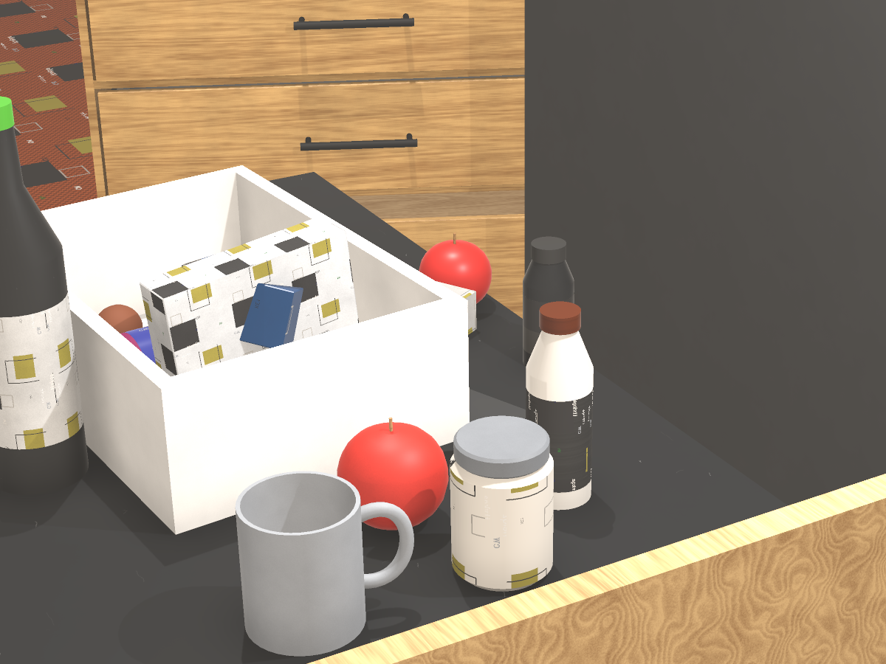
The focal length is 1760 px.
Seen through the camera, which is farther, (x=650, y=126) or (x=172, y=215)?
(x=650, y=126)

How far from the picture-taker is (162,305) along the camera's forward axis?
4.318 ft

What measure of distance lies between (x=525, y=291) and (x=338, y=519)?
14.85 inches

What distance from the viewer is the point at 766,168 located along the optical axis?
1713 millimetres

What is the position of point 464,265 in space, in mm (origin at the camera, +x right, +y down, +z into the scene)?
(20, -60, 1603)

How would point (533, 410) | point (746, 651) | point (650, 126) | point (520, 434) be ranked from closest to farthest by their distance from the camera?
1. point (746, 651)
2. point (520, 434)
3. point (533, 410)
4. point (650, 126)

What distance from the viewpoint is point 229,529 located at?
4.254 ft

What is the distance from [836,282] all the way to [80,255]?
70.0 centimetres

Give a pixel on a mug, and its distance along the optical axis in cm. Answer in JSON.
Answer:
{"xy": [310, 568], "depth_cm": 112.4}

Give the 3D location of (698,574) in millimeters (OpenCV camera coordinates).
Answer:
(131, 124, 899)

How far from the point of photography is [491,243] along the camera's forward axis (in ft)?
7.871

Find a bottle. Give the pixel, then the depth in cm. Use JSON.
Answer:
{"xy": [563, 400], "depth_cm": 127.3}

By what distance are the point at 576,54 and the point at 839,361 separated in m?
0.506

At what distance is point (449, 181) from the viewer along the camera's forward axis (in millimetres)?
2448

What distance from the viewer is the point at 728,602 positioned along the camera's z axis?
3.011 feet

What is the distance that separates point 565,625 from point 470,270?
30.14 inches

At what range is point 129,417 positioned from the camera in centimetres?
131.2

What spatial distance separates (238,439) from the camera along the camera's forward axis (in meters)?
1.291

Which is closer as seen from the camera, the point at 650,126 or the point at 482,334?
the point at 482,334
